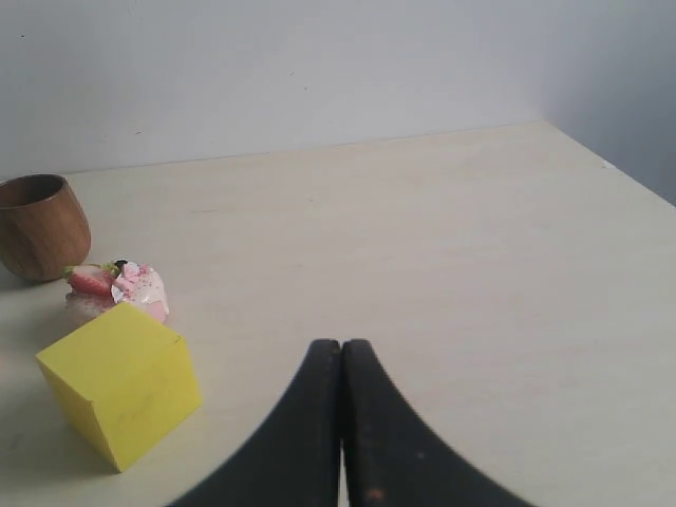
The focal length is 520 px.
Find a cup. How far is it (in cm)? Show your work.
Location: (45, 237)
Edges: (45, 174), (45, 280)
Apparent size = 280 - 174 = 106 px
Actual size ≈ 9.2 cm
Distance = focal length · actual size / apparent size = 520 · 9.2 / 106 = 45.1 cm
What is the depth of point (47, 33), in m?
0.553
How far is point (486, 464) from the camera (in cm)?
29.3
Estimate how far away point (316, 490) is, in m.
0.063
